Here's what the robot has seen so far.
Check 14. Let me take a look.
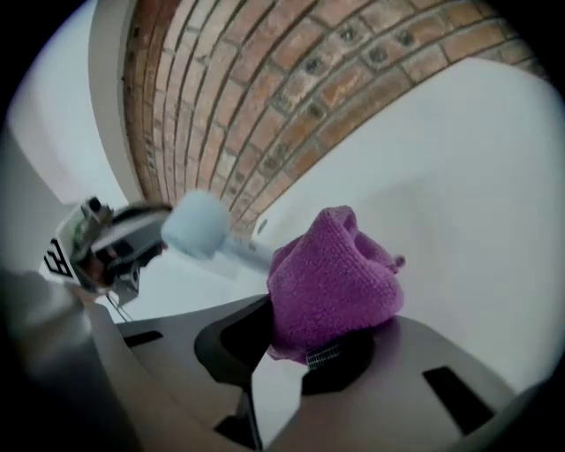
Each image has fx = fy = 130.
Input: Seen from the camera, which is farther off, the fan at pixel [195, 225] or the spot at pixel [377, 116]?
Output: the spot at pixel [377, 116]
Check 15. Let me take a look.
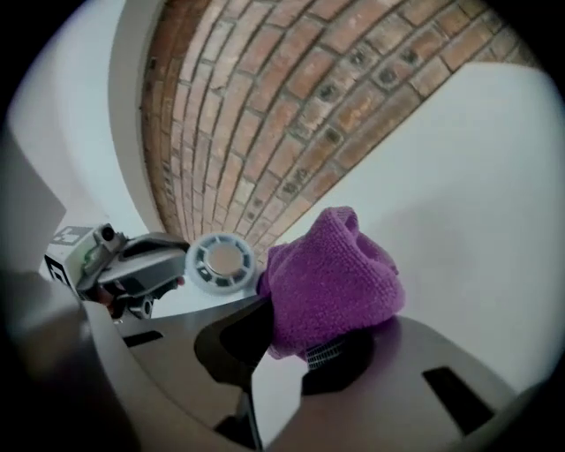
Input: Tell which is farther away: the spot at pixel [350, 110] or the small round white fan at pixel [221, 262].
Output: the spot at pixel [350, 110]
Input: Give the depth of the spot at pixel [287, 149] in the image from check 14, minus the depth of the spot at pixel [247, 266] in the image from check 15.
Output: 19.9 centimetres
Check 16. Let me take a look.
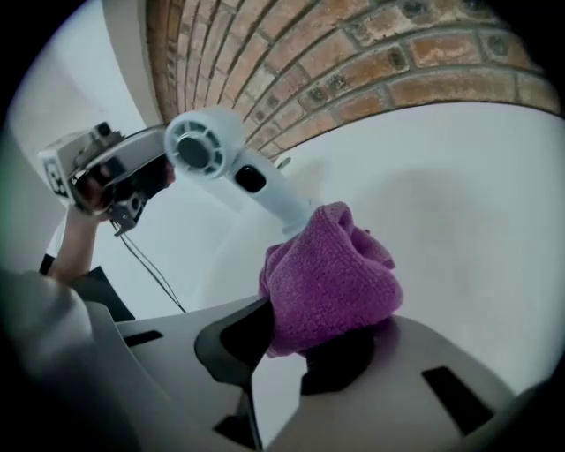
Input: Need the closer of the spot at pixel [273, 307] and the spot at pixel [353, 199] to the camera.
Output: the spot at pixel [273, 307]
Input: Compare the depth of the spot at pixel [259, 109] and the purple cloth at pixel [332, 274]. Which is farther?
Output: the spot at pixel [259, 109]
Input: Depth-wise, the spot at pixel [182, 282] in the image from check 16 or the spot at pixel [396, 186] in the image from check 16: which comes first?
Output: the spot at pixel [396, 186] in the image from check 16
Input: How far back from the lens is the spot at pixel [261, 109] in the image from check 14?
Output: 24.2 centimetres
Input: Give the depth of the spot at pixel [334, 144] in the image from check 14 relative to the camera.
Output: 27.8 centimetres
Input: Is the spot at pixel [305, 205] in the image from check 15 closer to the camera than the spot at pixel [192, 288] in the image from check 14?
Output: yes
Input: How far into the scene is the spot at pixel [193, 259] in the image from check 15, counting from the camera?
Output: 9.5 centimetres
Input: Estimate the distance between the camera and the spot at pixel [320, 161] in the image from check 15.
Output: 29.9 centimetres
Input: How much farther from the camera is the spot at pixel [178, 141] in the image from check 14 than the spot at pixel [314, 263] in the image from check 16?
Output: 25.7 centimetres
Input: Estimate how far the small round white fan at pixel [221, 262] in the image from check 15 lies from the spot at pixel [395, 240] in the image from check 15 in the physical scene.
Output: 20.0 centimetres
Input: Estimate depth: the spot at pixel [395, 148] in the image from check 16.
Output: 14.2 centimetres
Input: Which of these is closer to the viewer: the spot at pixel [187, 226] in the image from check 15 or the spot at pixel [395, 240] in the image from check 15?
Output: the spot at pixel [395, 240] in the image from check 15
